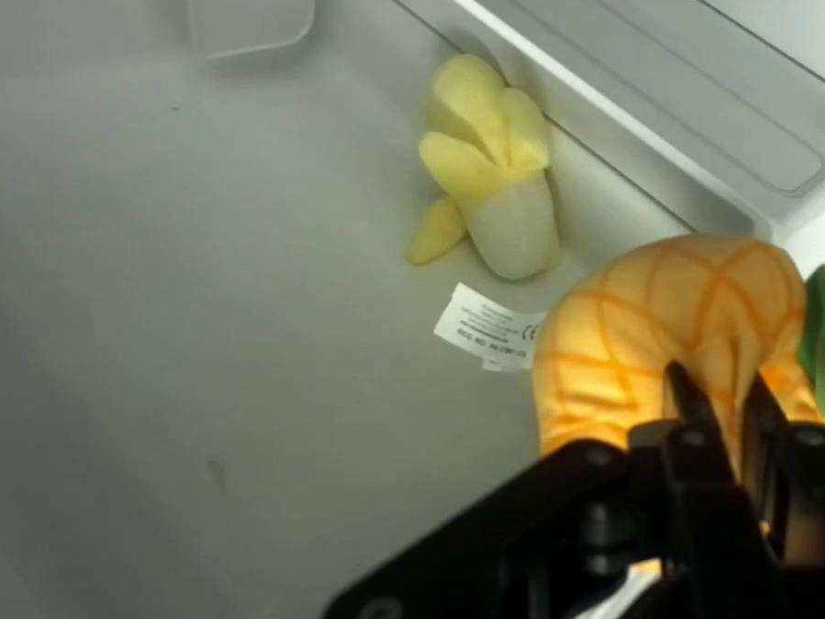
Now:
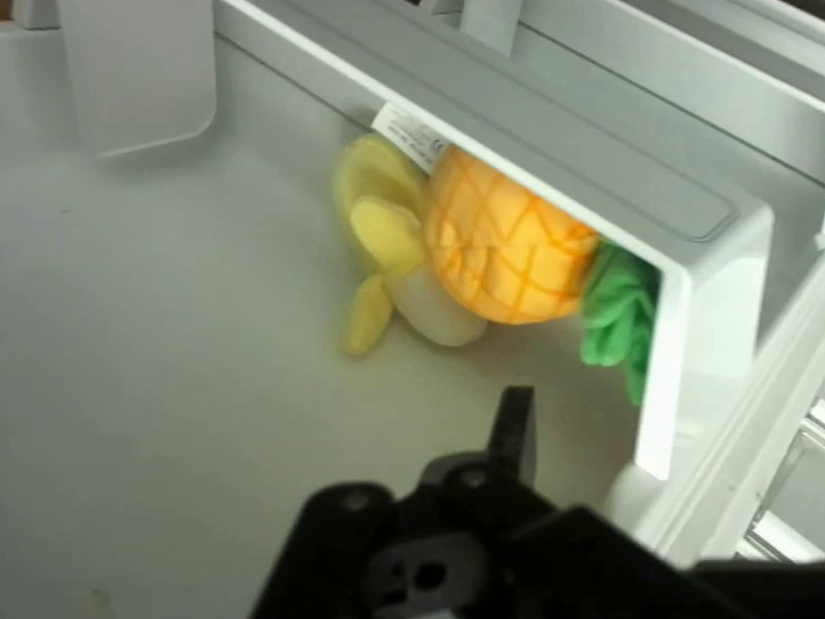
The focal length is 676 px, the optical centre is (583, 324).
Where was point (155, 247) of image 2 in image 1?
[254, 151]
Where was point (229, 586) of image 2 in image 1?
[316, 472]
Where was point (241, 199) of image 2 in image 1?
[334, 110]
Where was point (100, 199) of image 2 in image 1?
[206, 100]
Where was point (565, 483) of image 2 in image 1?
hidden
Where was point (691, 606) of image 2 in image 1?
on the gripper
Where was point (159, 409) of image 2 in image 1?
[258, 305]
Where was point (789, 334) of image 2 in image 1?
out of view
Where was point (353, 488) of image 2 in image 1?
on the gripper
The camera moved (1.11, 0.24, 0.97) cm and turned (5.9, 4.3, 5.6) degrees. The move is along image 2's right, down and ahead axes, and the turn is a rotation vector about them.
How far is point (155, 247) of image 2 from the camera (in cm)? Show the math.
Same point in image 1: (254, 151)
Lens distortion: small
With the camera's turn undone = (254, 151) rotated by (-5.9, -4.3, -5.6) degrees = (183, 254)
Parallax in x = 183 − 155 = 28 px
Pixels from centre = 183 − 583 = -400 px
Depth = (focal length × move right − pixels from centre × move ahead) / parallax = (676 × 1.11 − (-400) × 0.97) / 28 = (750.36 − (-388)) / 28 = 1138.36 / 28 = 40.7 cm
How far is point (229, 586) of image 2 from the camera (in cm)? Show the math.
Same point in image 1: (316, 472)
Lens distortion: small
With the camera's turn undone = (316, 472) rotated by (-5.9, -4.3, -5.6) degrees = (266, 583)
Parallax in x = 266 − 229 = 37 px
Pixels from centre = 266 − 583 = -317 px
Depth = (focal length × move right − pixels from centre × move ahead) / parallax = (676 × 1.11 − (-317) × 0.97) / 37 = (750.36 − (-307.49)) / 37 = 1057.85 / 37 = 28.6 cm
